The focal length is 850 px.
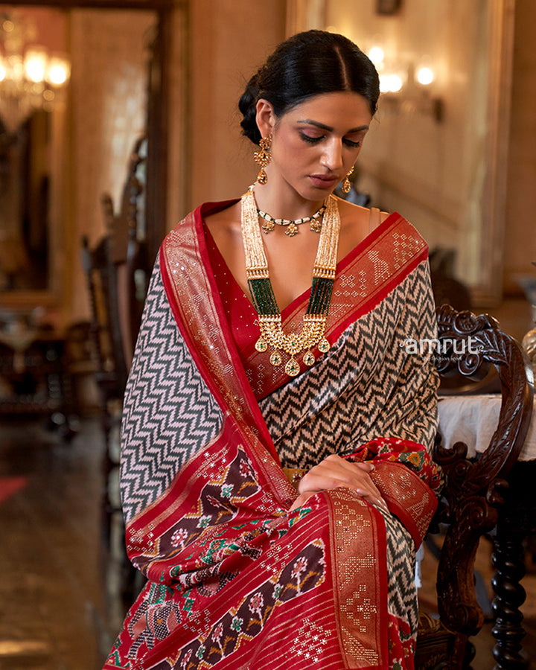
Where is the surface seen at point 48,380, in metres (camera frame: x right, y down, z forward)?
(-2.01, 0.41, 7.74)

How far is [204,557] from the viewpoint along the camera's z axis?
1.52 metres

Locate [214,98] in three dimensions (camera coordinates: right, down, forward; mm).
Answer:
(-434, -1902, 6824)

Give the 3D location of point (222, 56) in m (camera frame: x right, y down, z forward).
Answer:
(-0.36, -2.21, 6.75)

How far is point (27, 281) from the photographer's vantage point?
29.4ft

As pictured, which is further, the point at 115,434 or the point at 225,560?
the point at 115,434

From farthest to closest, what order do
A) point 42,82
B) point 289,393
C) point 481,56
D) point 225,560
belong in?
point 42,82 > point 481,56 > point 289,393 > point 225,560

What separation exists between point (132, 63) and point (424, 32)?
3.18 metres

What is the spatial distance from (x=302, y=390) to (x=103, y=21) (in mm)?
7798

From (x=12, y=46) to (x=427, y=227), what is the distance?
15.7 ft

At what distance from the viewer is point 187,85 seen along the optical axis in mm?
6898

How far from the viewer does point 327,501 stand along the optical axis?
140 cm

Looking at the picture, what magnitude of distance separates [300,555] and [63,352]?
6577 millimetres

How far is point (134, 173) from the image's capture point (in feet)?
11.0

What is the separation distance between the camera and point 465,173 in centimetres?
680

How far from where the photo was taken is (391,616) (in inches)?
54.7

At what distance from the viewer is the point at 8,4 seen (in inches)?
291

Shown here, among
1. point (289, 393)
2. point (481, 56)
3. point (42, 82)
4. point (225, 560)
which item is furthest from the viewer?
point (42, 82)

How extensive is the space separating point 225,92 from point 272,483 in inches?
223

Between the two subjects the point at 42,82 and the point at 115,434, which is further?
the point at 42,82

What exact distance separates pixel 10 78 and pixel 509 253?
5.35 meters

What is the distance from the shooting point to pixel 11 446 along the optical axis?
6828mm

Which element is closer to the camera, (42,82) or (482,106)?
(482,106)
